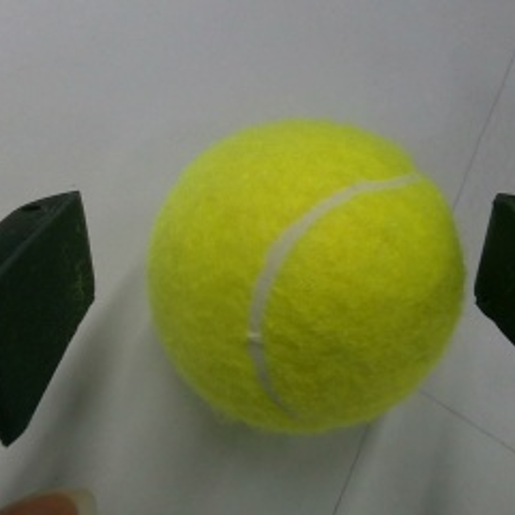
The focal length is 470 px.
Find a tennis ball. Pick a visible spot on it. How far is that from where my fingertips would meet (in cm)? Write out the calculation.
Where the fingertips would meet: pixel (275, 237), depth ~ 10.8 cm
Tennis ball: pixel (307, 262), depth ~ 7.3 cm
Forward = object depth - fingertip depth = 7.3 - 10.8 = -3.5 cm
Right of the fingertips ~ 0.4 cm
Down from the fingertips ~ 0.5 cm
Distance = sqrt(forward**2 + right**2 + down**2) = sqrt((-3.5)**2 + 0.4**2 + 0.5**2) = 3.6 cm
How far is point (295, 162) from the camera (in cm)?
7.9
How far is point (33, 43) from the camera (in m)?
0.15
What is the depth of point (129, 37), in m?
0.17
